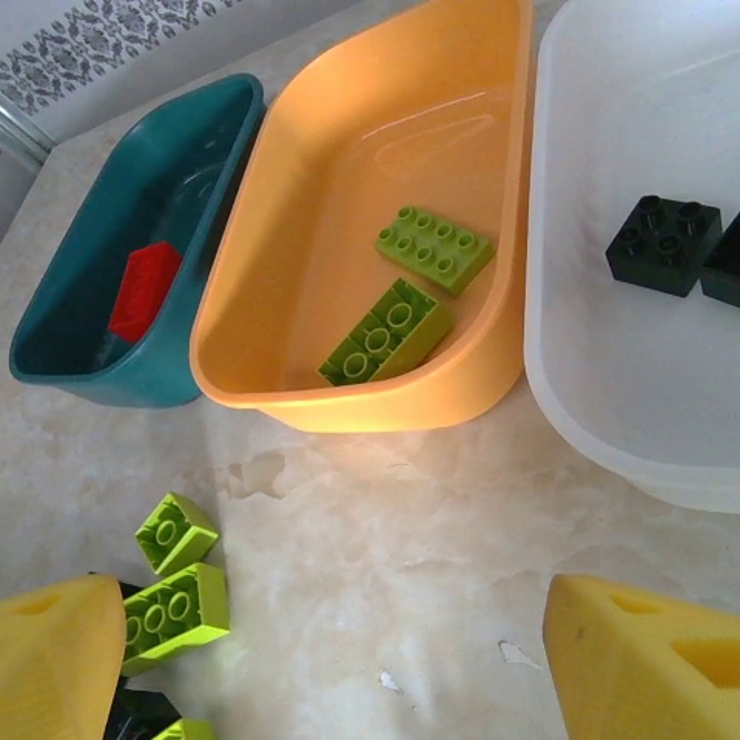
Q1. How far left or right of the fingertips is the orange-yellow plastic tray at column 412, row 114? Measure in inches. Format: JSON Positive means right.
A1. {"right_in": 2.1}

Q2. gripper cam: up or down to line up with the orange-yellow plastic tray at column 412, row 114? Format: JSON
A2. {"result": "up"}

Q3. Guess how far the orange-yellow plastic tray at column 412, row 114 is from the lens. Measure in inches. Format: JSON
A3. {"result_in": 15.3}

